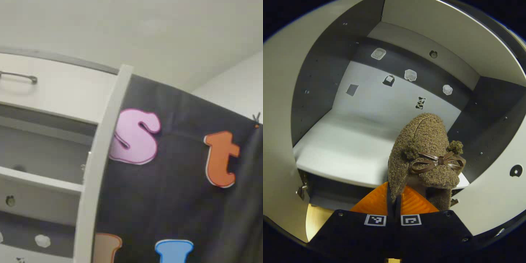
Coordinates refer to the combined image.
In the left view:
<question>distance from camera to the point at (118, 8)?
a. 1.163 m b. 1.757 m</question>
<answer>b</answer>
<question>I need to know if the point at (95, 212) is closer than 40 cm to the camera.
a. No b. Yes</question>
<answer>b</answer>
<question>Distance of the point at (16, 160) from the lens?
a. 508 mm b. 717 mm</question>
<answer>b</answer>
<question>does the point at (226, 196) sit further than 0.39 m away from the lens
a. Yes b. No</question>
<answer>a</answer>
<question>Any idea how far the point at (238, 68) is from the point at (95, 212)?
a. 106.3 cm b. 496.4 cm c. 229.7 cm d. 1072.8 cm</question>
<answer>c</answer>
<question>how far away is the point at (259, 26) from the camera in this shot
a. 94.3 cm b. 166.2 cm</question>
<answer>b</answer>
